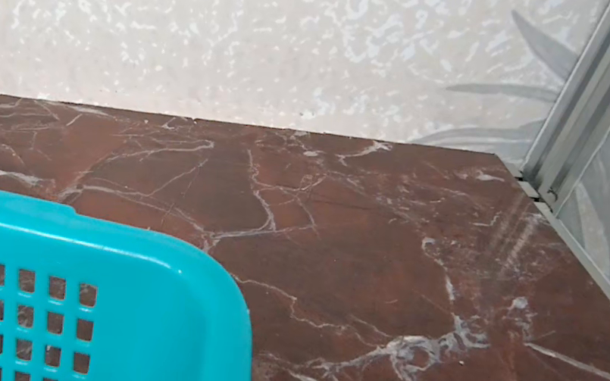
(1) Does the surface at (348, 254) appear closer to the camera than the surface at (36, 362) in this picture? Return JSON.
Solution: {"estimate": false}
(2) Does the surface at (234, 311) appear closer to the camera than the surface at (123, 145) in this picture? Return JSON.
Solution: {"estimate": true}
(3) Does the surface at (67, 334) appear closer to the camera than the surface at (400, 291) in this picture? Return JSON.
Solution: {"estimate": true}
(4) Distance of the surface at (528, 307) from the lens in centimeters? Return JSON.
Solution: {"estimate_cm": 35.4}
